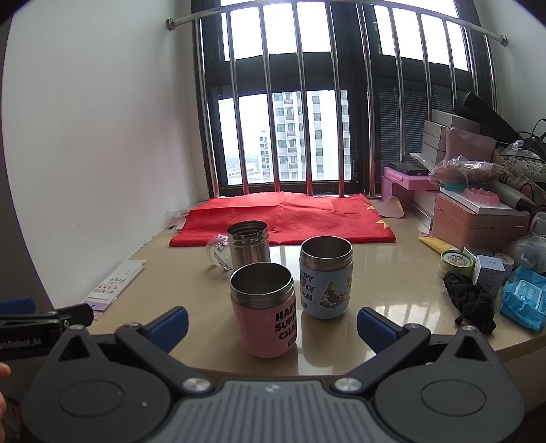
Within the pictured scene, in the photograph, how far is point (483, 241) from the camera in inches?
18.26

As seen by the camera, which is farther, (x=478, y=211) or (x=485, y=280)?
(x=478, y=211)

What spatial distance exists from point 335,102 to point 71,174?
2.996 ft

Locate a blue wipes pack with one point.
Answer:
(524, 297)

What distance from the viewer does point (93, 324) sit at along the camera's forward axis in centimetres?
39.8

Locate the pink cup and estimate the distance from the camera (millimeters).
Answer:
(263, 310), 285 millimeters

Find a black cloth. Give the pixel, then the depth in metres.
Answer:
(471,301), 0.319 metres

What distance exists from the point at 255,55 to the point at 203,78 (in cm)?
23.4

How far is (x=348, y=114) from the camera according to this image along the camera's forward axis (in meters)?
1.01

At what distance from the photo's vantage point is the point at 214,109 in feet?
3.48

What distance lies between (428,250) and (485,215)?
0.592 ft

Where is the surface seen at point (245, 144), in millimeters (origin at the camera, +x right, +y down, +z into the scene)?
(-118, -331, 1067)

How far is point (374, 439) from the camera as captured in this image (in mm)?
33

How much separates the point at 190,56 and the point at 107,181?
75.3 cm

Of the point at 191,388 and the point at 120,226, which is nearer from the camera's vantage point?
the point at 191,388

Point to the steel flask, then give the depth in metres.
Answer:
[248,246], 0.382 metres

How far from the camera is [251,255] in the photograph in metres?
0.39

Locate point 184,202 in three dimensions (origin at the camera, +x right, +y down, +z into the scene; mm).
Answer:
(-384, -90, 1087)

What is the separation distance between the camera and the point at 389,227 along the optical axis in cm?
67.6

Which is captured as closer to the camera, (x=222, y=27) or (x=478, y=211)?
(x=478, y=211)

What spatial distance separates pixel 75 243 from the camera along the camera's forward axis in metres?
0.47
